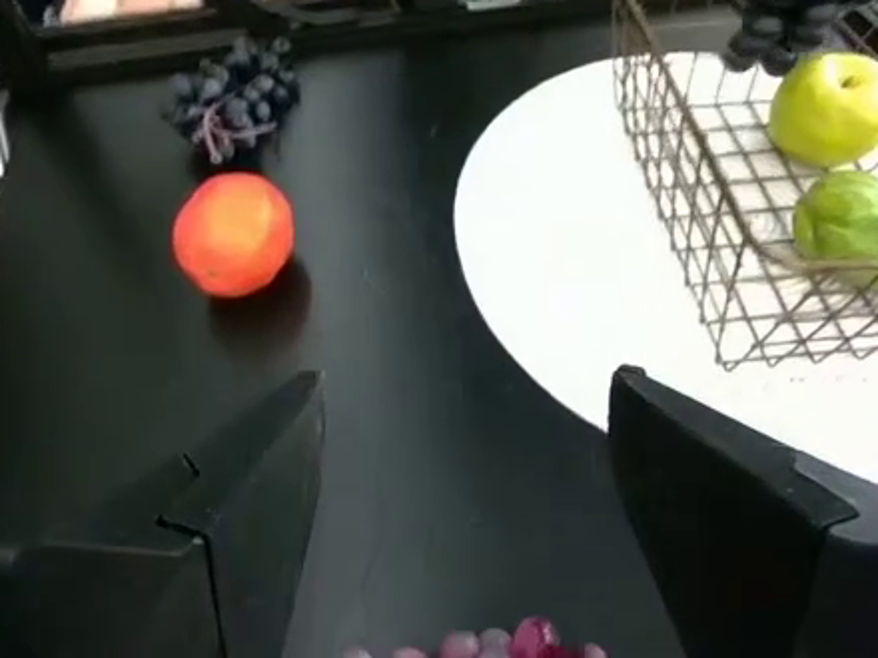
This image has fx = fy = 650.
**With sorted(objs, key=lambda o: o.x), would the green apple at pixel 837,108 appear before or after a detection at the image's centre column?
A) after
B) before**
A) after

**Tallying items from right to left across the image, does the green apple get tallied before the orange at pixel 234,220?
A) no
B) yes**
B) yes

